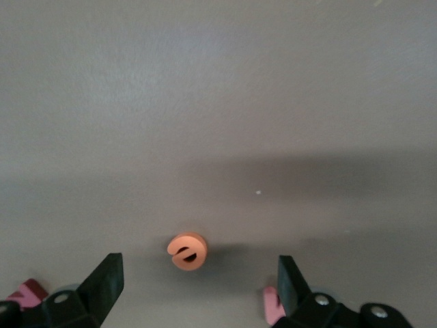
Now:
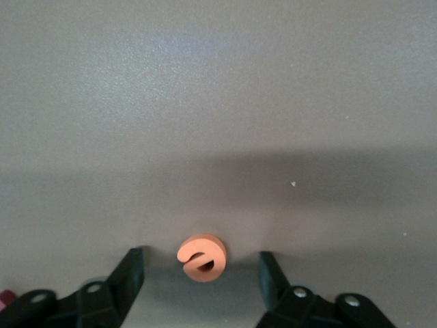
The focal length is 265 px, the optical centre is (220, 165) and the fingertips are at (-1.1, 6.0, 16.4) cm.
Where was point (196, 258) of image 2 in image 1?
[182, 251]
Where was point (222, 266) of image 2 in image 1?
[203, 257]
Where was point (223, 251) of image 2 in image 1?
[204, 246]
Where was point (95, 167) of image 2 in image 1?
[92, 169]
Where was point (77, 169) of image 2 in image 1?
[75, 171]
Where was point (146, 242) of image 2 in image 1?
[140, 237]
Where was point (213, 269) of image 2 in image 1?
[196, 260]
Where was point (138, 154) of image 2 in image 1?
[135, 157]
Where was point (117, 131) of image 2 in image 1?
[115, 134]
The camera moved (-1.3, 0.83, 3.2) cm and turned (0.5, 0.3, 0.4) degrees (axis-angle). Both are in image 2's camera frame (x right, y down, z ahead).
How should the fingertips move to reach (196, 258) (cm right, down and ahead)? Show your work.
In image 1: (182, 251)
Lens distortion: small
Without the rotation = (182, 251) rotated by (-0.5, -0.3, -0.4) degrees = (181, 254)
Parallax in x = 181 - 196 = -15 px
Pixels from centre = 181 - 220 = -39 px
Depth = (focal length * move right - pixels from centre * move ahead) / parallax = (265 * (-1.3) - (-39) * 3.2) / (-15) = (-344.5 - (-124.8)) / (-15) = -219.7 / (-15) = 14.6 cm
Right of the camera = (x - centre x) * depth / focal length = (196 - 220) * 14.6 / 265 = -1.3 cm
Down from the camera = (y - centre y) * depth / focal length = (258 - 165) * 14.6 / 265 = 5.1 cm
From the fingertips = (right, down, depth) - fingertips = (-1.3, 5.1, 14.6) - (-1.1, 6.0, 16.4) = (-0.2, -0.9, -1.8) cm
Between the fingers? maybe
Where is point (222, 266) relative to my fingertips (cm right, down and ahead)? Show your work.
In image 1: (203, 257)
Lens distortion: small
Without the rotation = (203, 257) rotated by (-0.5, -0.3, -0.4) degrees = (202, 260)
Parallax in x = 202 - 222 = -20 px
Pixels from centre = 202 - 220 = -18 px
Depth = (focal length * move right - pixels from centre * move ahead) / parallax = (265 * (-1.3) - (-18) * 3.2) / (-20) = (-344.5 - (-57.6)) / (-20) = -286.9 / (-20) = 14.3 cm
Right of the camera = (x - centre x) * depth / focal length = (222 - 220) * 14.3 / 265 = 0.1 cm
Down from the camera = (y - centre y) * depth / focal length = (266 - 165) * 14.3 / 265 = 5.5 cm
From the fingertips = (right, down, depth) - fingertips = (0.1, 5.5, 14.3) - (-1.1, 6.0, 16.4) = (1.2, -0.5, -2.1) cm
Between the fingers? yes
